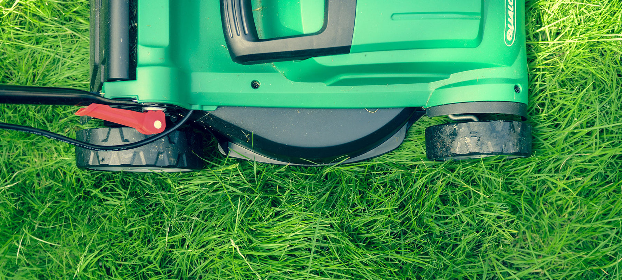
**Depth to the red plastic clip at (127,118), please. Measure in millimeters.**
494 millimeters

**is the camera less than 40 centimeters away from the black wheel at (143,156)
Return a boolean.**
False

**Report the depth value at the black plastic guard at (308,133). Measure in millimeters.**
560 millimeters

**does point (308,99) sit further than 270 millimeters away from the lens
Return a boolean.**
True

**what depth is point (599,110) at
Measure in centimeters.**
62.5 centimeters

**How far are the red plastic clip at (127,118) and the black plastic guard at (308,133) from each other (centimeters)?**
22.4 centimeters

